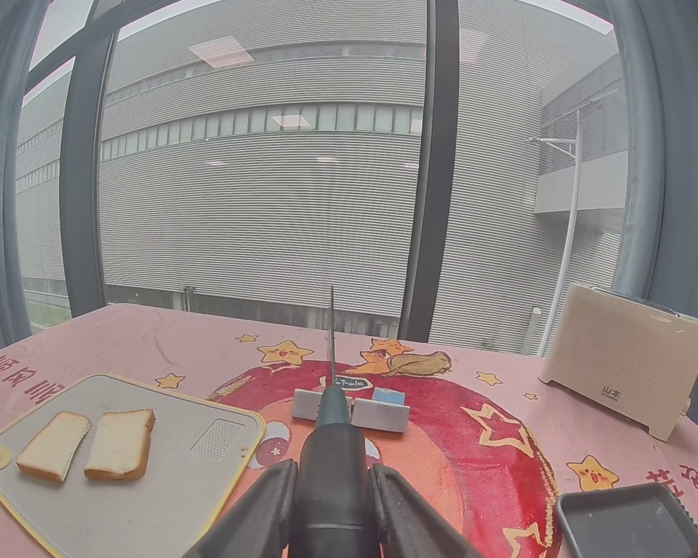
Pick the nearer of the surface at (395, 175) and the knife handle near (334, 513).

knife handle near (334, 513)

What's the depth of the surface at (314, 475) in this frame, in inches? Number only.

2.5

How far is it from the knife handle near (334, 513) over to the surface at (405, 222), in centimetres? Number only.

87.5

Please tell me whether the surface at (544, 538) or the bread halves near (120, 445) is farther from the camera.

bread halves near (120, 445)

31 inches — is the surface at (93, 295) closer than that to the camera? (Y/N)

N

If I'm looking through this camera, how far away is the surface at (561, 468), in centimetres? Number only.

19.2

